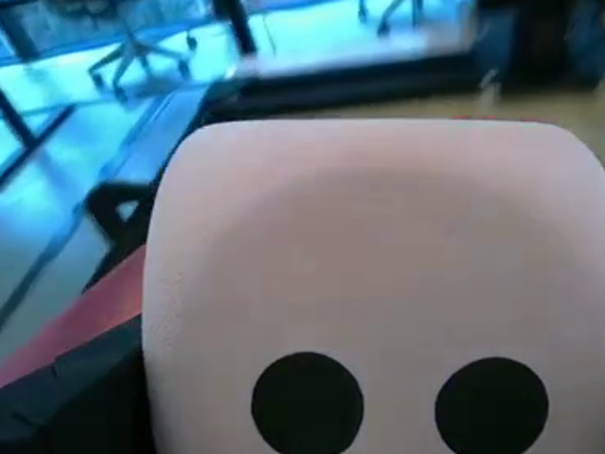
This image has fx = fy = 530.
Looking through the camera, the surface at column 18, row 60 is about three thousand four hundred fifty-six millimetres away.
Going straight from the surface at column 349, row 17 to the surface at column 377, row 46 covers two thousand two hundred six millimetres.
In the comparison between the surface at column 377, row 46 and the surface at column 195, row 281, the closer to the camera is the surface at column 195, row 281.
Between the surface at column 349, row 17 and the surface at column 362, row 448, the one more in the foreground is the surface at column 362, row 448.
Along the camera's viewing axis, the surface at column 581, row 156 is seventy-seven millimetres out.
